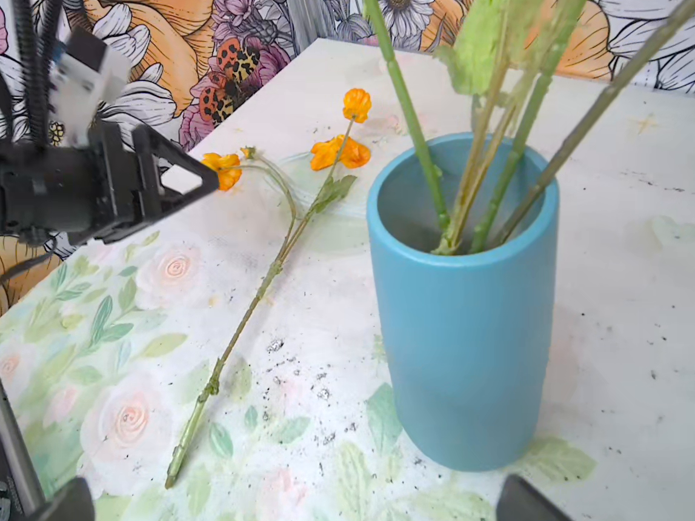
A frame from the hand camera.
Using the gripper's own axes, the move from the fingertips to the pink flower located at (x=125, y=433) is 16.2 cm left, 23.0 cm down and 23.0 cm forward.
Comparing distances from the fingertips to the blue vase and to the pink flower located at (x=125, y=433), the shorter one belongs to the blue vase.
